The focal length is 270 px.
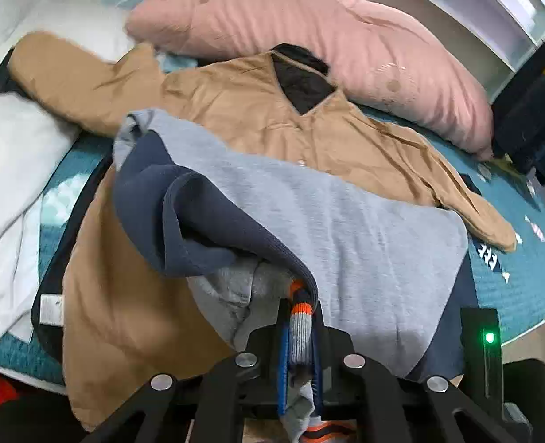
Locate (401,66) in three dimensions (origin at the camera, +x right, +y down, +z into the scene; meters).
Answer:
(0.274, -0.352, 0.485)

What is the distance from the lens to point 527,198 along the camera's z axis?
729 mm

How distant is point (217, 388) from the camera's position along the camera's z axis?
0.208 ft

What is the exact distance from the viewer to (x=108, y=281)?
196 mm

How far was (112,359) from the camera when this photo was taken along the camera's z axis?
0.164m

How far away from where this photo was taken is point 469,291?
0.279 m

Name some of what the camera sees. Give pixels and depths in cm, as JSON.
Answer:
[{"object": "long pink pillow", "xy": [300, 29], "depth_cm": 43.6}, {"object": "tan jacket", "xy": [229, 99], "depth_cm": 40.5}, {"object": "grey sweatshirt", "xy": [344, 228], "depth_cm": 27.8}, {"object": "bed", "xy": [521, 281], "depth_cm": 41.5}]

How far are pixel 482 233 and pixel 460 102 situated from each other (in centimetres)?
35.9

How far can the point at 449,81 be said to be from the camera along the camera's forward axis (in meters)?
0.506

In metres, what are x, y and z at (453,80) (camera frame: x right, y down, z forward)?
(0.446, -0.373, 0.510)

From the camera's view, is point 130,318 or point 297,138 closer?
point 130,318

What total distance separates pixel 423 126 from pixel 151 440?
0.774 metres

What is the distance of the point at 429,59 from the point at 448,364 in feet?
2.103

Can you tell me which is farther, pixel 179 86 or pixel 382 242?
pixel 179 86

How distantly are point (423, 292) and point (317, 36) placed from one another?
0.493 meters

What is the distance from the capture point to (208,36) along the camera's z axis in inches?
16.71

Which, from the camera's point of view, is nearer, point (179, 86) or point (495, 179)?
point (179, 86)

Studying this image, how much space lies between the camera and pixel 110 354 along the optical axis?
0.543 feet
